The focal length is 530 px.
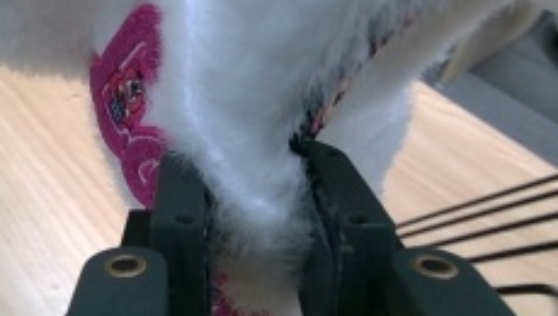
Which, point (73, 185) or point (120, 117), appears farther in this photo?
point (73, 185)

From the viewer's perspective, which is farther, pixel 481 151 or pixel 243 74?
pixel 481 151

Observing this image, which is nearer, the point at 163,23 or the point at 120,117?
the point at 163,23

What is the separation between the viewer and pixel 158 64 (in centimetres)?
10.3

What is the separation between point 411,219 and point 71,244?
0.253 m

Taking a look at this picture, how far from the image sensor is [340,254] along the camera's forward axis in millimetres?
79

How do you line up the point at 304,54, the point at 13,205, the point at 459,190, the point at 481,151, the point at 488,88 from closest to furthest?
the point at 304,54, the point at 13,205, the point at 459,190, the point at 481,151, the point at 488,88

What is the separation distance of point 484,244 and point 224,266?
1.188ft

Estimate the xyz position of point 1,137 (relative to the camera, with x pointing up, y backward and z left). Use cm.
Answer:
(1.6, -39.8, 22.4)

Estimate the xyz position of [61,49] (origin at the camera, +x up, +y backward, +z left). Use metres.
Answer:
(0.029, -0.136, 0.059)

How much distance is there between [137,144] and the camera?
11.7cm

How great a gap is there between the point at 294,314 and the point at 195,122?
0.045 metres

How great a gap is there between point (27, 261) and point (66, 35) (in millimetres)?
250

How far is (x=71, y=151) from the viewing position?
402mm

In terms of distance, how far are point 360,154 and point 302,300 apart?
4.7 cm

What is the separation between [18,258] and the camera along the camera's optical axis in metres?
0.330

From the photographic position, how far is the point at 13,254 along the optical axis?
1.089 feet

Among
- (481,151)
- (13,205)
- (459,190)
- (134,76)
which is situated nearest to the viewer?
(134,76)

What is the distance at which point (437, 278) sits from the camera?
0.073 metres

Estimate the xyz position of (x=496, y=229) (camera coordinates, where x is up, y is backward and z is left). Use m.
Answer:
(-0.055, -0.433, -0.165)

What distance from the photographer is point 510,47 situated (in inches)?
71.79

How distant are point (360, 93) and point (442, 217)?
347 mm

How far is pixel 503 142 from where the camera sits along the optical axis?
1.675 feet
